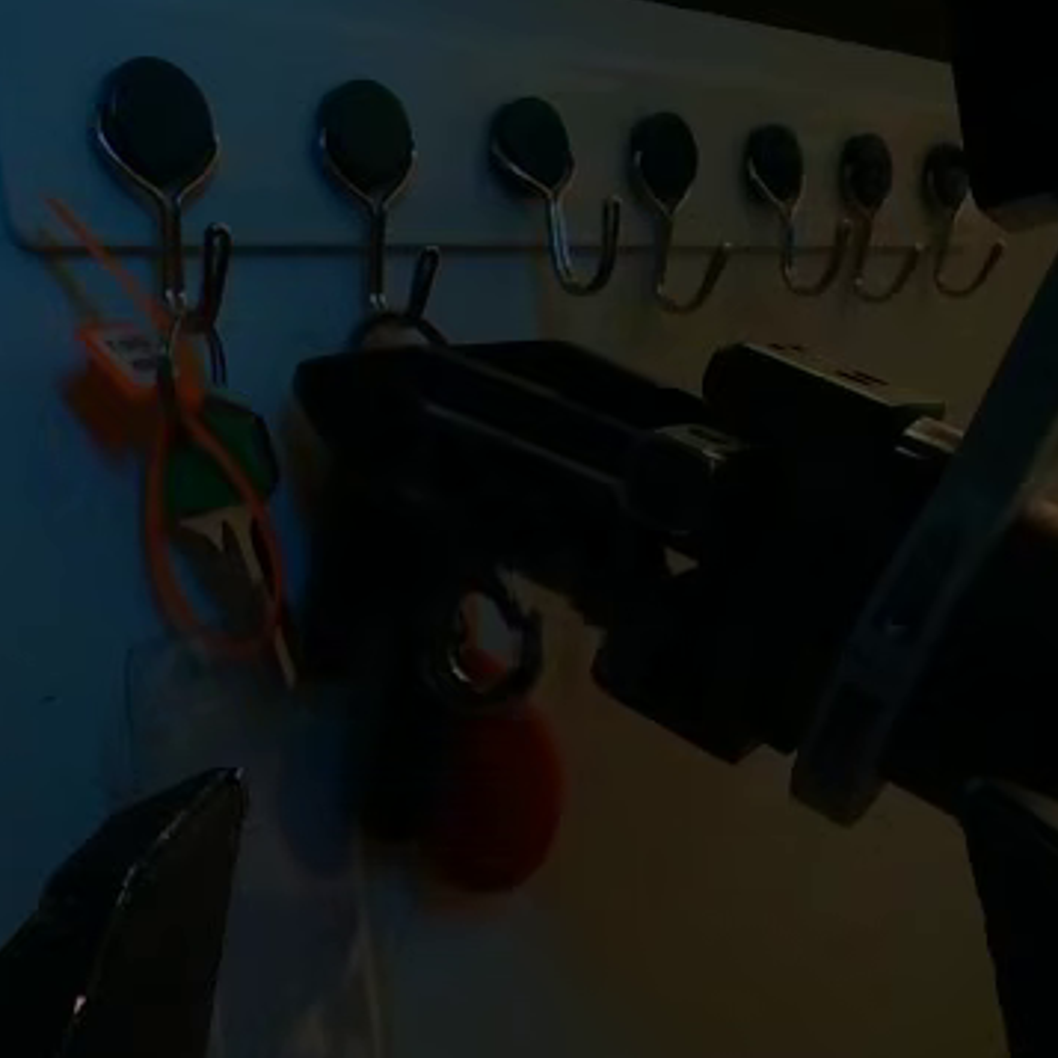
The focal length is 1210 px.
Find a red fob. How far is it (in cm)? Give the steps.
Location: (499, 798)
Endpoints: (470, 889), (530, 706)
Span in the image = √((530 - 470)² + (889 - 706)²) = 193 px
Physical span ≈ 3.5 cm
Depth = focal length · physical span / span in the image = 1210 · 3.5 / 193 = 21.9 cm
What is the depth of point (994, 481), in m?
0.124
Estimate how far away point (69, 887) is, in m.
0.085
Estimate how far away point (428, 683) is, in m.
0.198
